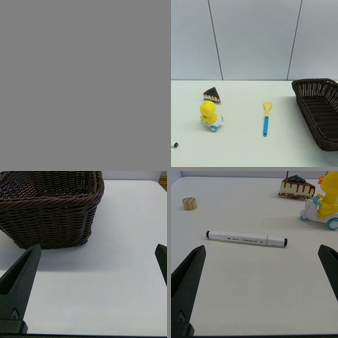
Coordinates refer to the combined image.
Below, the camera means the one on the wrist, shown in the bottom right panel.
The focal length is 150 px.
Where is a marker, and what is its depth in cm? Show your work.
Pixel: (245, 238)
Edges: (206, 234), (287, 242)
Apparent size = sqrt((287 - 206)**2 + (242 - 234)**2) = 81 px
Physical size ~ 15.5 cm
Depth = focal length * physical size / apparent size = 150 * 15.5 / 81 = 28.7 cm
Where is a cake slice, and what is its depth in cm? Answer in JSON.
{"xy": [296, 187], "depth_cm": 40.4}
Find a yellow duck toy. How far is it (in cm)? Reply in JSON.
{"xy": [328, 203], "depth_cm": 29.4}
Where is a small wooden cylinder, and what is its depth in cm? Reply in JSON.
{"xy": [190, 203], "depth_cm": 37.0}
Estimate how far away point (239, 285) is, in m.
0.21
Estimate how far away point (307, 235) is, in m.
0.31
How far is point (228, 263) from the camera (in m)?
0.25
